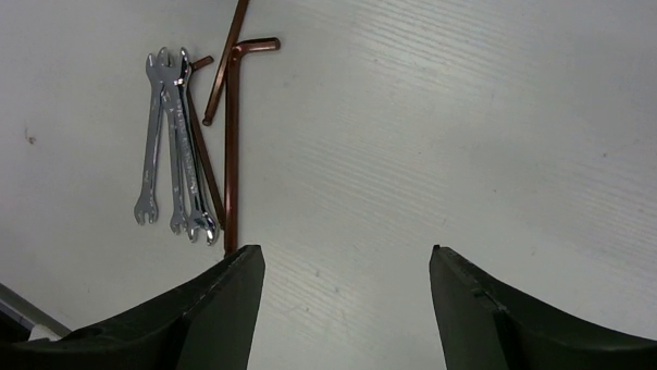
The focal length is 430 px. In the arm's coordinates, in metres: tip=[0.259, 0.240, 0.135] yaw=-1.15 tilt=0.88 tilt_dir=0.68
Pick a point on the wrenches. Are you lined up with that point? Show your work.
Wrenches: at (174, 148)
Where the gripper would land if lowered straight down: (409, 225)
Gap right in the image ≈ -0.178 m
Gap up in the image ≈ 0.057 m
Image right, in the arm's axes = (cos(yaw), sin(yaw)) = (cos(-1.15), sin(-1.15)) = (0.408, -0.913)
Image up, in the arm's axes = (-sin(yaw), cos(yaw)) = (0.913, 0.408)
Move = gap right * image right + gap up * image up = -0.178 * (0.408, -0.913) + 0.057 * (0.913, 0.408) = (-0.021, 0.186) m
Target = tip + move = (0.259, 0.240) + (-0.021, 0.186) = (0.238, 0.426) m
Distance to move = sqrt((-0.021)^2 + 0.186^2) = 0.187 m
Lined up (within 0.02 m)? 0.187 >= 0.02, so no
